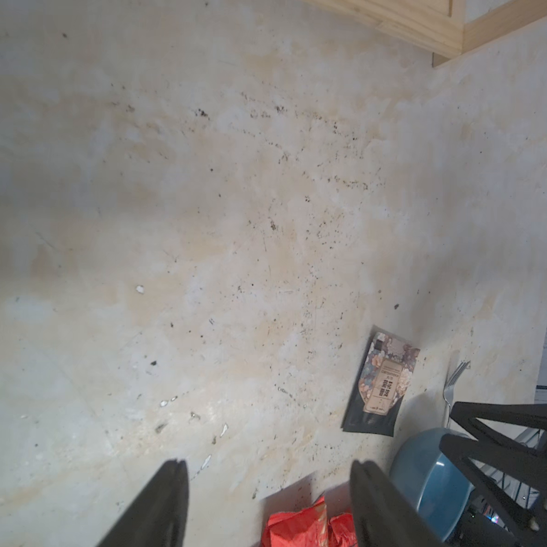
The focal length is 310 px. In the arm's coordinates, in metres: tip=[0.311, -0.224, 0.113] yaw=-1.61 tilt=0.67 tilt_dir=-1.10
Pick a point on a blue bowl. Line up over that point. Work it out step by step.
Blue bowl: at (421, 478)
Going straight down, the gripper lands at: (161, 365)
Offset right in the picture ≈ 0.229 m
Offset up in the picture ≈ -0.147 m
Picture right, in the arm's axes = (cos(yaw), sin(yaw)) = (cos(-1.61), sin(-1.61)) = (-0.039, -0.999)
Picture up, in the arm's axes = (-sin(yaw), cos(yaw)) = (0.999, -0.039)
Move = offset right × picture right + offset up × picture up = 0.229 × (-0.039, -0.999) + (-0.147) × (0.999, -0.039) = (-0.156, -0.223) m
New position = tip + move = (0.311, -0.224) + (-0.156, -0.223) = (0.155, -0.447) m
Length of the move = √((-0.156)² + (-0.223)²) = 0.272 m
Lined up before moving (within 0.02 m)? 0.272 ≥ 0.02, so no
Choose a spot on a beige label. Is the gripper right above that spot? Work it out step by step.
Beige label: at (377, 405)
Going straight down, the gripper lands at: (161, 365)
Offset right in the picture ≈ 0.193 m
Offset up in the picture ≈ -0.077 m
Picture right, in the arm's axes = (cos(yaw), sin(yaw)) = (cos(-1.61), sin(-1.61)) = (-0.039, -0.999)
Picture up, in the arm's axes = (-sin(yaw), cos(yaw)) = (0.999, -0.039)
Move = offset right × picture right + offset up × picture up = 0.193 × (-0.039, -0.999) + (-0.077) × (0.999, -0.039) = (-0.084, -0.190) m
New position = tip + move = (0.311, -0.224) + (-0.084, -0.190) = (0.227, -0.414) m
Length of the move = √((-0.084)² + (-0.190)²) = 0.208 m
Lined up (within 0.02 m)? 0.208 ≥ 0.02, so no
